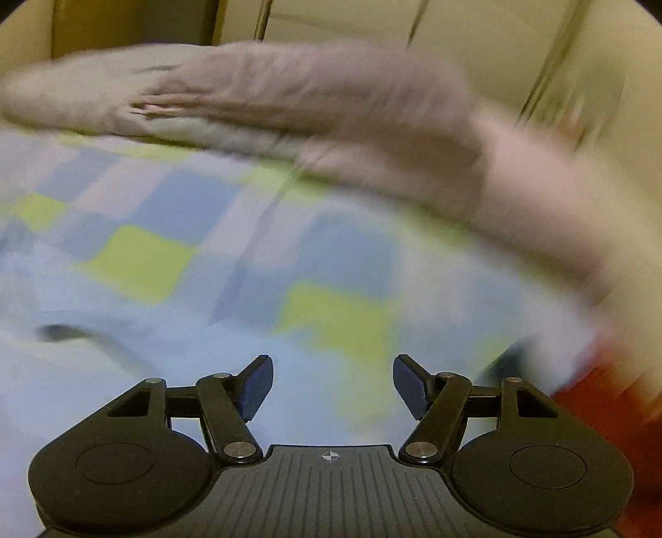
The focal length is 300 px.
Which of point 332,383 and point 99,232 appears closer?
point 332,383

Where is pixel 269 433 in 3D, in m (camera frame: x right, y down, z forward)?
(-0.052, 0.141, 0.267)

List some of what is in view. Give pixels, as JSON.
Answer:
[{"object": "wardrobe", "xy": [413, 25]}]

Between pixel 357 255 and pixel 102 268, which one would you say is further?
pixel 357 255

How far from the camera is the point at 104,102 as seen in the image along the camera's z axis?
20.29 inches

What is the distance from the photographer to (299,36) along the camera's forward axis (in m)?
1.44

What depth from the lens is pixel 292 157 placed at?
57.0cm

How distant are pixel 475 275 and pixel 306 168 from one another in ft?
1.22

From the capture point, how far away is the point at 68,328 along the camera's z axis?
0.27m

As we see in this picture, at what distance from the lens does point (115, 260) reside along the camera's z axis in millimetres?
354

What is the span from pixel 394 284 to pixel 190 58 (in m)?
1.00

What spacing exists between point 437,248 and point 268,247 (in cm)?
29.4

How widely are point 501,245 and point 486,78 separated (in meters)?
1.56

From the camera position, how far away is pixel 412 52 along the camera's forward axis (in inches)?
20.32

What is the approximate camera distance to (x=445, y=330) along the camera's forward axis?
40.3 cm

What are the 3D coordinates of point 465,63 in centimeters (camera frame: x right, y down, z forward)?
(85.4, -134.2, 135.5)

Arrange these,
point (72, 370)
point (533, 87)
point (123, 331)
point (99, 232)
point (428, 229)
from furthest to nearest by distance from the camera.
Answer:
point (533, 87)
point (428, 229)
point (99, 232)
point (123, 331)
point (72, 370)

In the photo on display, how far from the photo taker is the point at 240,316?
35.0 cm
